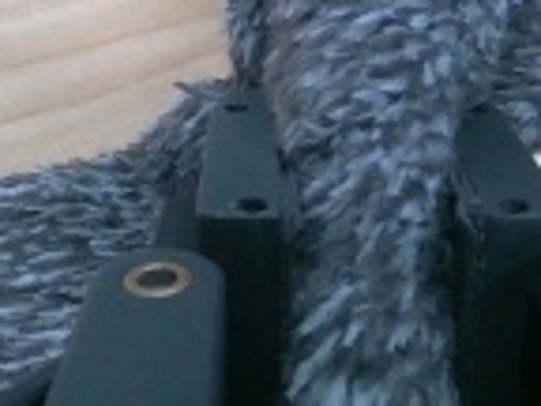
Say the depth of the surface at (366,238). (Unit: cm) Round it.
=> 9
The surface at (35,163) — depth, in cm? Round it.
=> 15
Depth ordering question: the grey fleece cloth at (403,95) in front of the surface at (58,13) relative to the camera?
=> yes
Depth reading at the surface at (539,280), in cm? Round it.
=> 8
Say whether the surface at (114,280) is located less than 3.3 centimetres from the camera that shot this.
=> no
is the camera less than 10 centimetres away from the surface at (520,377)
=> yes
Looking at this photo, what's the depth of the surface at (497,148), in cm? Round it.
=> 10
